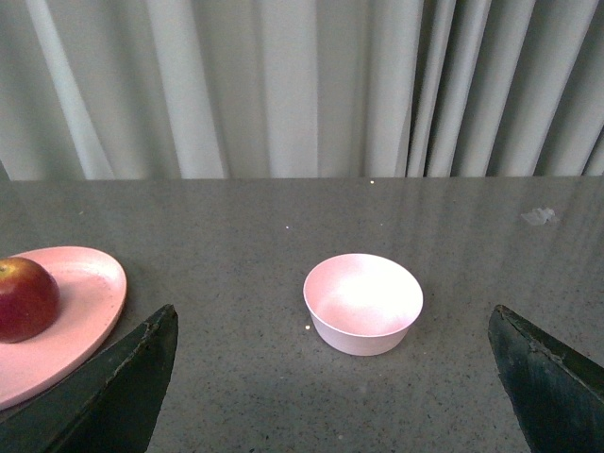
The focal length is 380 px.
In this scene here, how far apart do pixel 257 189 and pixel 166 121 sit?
0.206 m

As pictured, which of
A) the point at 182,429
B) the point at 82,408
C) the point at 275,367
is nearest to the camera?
the point at 82,408

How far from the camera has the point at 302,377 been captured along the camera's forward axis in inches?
13.81

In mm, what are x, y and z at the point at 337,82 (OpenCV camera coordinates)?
(57, -243, 613)

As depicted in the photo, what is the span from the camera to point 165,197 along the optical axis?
25.67 inches

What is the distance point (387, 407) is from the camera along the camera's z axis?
12.85 inches

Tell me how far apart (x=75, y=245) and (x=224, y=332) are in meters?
0.293

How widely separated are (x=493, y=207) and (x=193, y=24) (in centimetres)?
55.7

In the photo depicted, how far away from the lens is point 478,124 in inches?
25.15

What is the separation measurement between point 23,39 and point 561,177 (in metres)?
0.976

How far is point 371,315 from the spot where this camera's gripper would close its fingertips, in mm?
331

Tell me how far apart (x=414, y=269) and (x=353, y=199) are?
0.199 metres

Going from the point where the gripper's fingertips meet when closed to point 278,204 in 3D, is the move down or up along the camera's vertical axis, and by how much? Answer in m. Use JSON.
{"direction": "up", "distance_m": 0.067}

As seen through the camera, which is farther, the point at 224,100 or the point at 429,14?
the point at 224,100

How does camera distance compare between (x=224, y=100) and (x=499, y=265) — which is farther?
(x=224, y=100)

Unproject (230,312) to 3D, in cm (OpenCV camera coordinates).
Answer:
(-8.0, 9.1, 41.9)

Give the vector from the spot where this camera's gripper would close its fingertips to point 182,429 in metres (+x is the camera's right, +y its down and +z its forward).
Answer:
(-0.107, 0.143, 0.209)

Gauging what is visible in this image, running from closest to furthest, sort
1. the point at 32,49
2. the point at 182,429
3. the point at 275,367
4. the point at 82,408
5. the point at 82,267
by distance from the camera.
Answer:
the point at 82,408 → the point at 182,429 → the point at 275,367 → the point at 82,267 → the point at 32,49

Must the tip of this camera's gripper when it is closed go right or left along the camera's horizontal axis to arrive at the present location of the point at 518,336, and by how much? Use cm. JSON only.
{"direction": "right", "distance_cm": 4.2}

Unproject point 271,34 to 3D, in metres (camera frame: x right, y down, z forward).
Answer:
(-0.048, -0.302, 0.573)

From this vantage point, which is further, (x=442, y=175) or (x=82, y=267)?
(x=442, y=175)

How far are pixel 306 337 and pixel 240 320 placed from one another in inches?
2.95

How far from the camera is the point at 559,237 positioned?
1.785 feet

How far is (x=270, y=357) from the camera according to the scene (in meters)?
0.370

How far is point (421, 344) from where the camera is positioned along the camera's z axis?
0.384 metres

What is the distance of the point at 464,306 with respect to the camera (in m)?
0.429

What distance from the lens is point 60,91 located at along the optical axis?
62.4 centimetres
